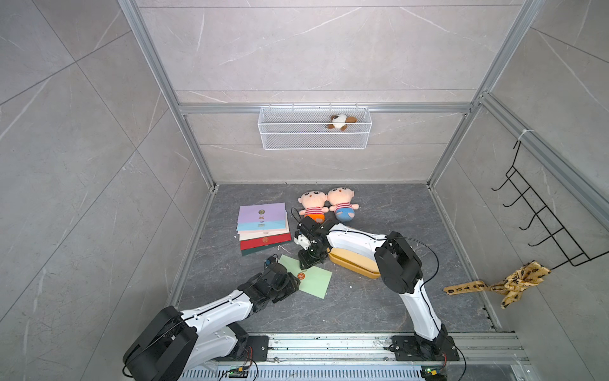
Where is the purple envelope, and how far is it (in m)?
(265, 212), 1.111 m
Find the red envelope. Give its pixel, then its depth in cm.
(244, 244), 99.5 cm
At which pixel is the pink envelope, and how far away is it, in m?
(263, 230), 1.035 m
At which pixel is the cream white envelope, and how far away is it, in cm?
(245, 235), 102.0 cm
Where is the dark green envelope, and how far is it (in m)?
(249, 251), 0.982 m
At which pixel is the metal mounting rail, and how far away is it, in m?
(304, 352), 0.750 m
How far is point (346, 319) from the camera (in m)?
0.810
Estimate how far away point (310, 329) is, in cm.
78.9
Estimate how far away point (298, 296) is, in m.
0.857
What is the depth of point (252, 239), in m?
0.991
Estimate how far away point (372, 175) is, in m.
1.243
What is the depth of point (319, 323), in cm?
80.2
